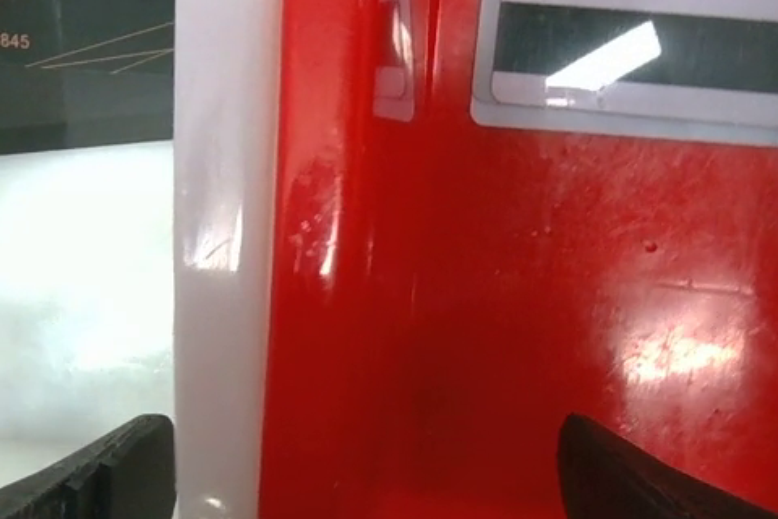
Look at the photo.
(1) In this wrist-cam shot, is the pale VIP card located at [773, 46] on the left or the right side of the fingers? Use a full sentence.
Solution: For alignment with the pale VIP card located at [773, 46], the direction of travel is right.
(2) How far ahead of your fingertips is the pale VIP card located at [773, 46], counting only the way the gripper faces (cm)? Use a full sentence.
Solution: The forward offset of the pale VIP card located at [773, 46] from the gripper's fingertips along the approach axis is 4.5 centimeters.
